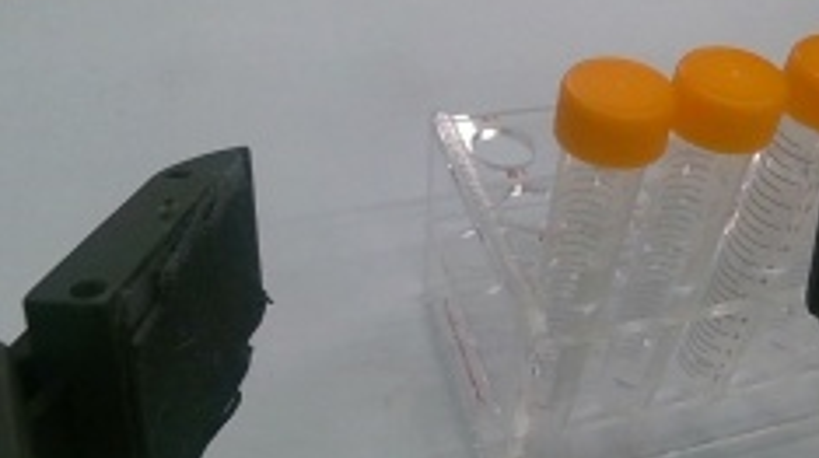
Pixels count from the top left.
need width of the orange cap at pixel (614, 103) 20 mm.
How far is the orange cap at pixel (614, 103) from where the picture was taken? 133 mm.
